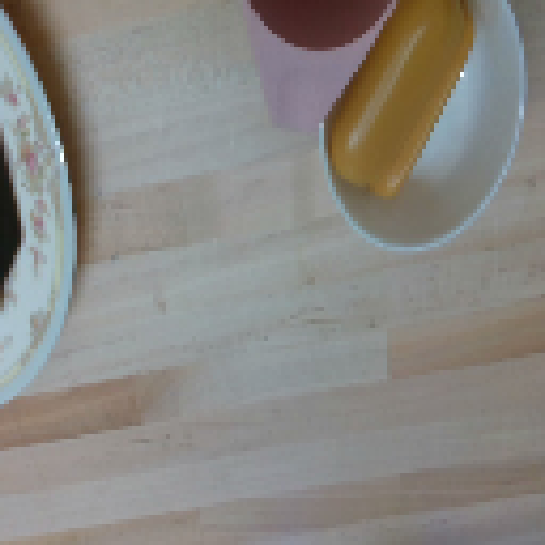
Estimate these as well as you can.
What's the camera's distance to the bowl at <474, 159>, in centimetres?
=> 31.5
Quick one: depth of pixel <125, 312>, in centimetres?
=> 38.6
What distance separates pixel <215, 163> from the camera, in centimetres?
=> 35.0
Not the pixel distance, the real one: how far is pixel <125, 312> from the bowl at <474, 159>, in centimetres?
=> 24.9
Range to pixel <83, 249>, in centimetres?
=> 37.4
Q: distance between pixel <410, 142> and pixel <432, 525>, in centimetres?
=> 26.4
